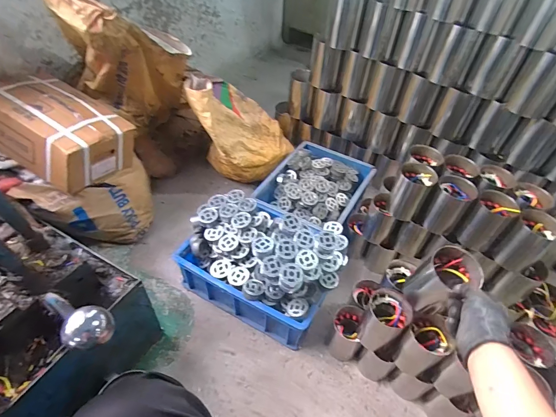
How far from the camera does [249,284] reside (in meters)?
0.848

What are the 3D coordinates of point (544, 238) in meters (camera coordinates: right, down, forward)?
(0.603, 0.067, 0.725)

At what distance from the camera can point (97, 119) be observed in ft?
3.154

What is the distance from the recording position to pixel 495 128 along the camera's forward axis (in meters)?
1.020

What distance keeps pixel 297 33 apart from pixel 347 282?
2.098m

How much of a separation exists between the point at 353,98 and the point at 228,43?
1.078 metres

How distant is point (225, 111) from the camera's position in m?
1.234

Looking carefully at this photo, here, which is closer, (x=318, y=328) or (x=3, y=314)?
(x=3, y=314)

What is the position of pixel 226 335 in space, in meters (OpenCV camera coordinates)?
(-0.136, 0.344, 0.907)

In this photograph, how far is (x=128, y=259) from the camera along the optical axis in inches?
42.38

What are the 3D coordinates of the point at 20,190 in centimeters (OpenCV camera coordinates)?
(-67.9, -4.8, 91.8)

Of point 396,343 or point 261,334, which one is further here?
point 261,334

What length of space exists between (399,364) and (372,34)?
99.3cm

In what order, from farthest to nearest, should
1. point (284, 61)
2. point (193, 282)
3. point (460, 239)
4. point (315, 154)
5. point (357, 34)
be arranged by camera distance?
point (284, 61) > point (315, 154) > point (357, 34) > point (193, 282) > point (460, 239)

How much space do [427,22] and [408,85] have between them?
0.191 m

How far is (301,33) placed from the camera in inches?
97.76

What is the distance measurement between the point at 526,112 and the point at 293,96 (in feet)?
2.685

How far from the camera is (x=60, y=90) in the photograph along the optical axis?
1.005 meters

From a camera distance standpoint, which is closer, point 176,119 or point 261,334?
point 261,334

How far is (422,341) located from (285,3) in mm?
2449

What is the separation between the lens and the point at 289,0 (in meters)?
2.377

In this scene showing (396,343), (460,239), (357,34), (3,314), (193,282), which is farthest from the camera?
(357,34)

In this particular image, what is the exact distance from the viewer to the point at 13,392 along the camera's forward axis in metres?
0.564
